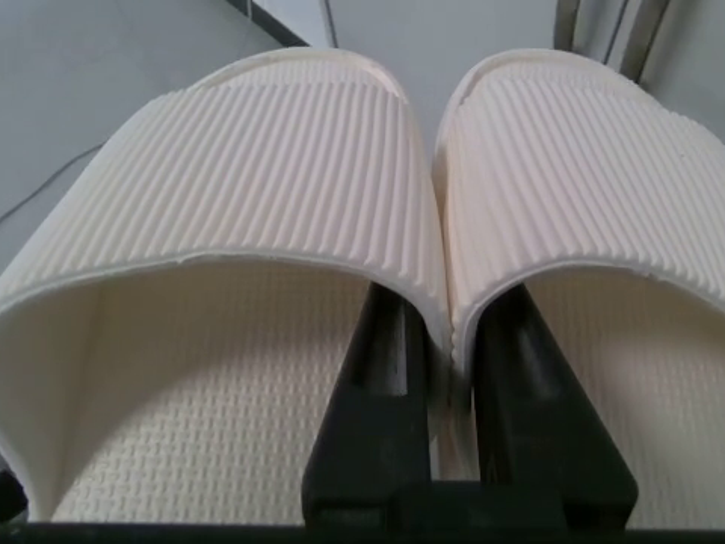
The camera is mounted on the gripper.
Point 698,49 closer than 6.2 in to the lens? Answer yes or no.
no
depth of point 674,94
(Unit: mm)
254 mm
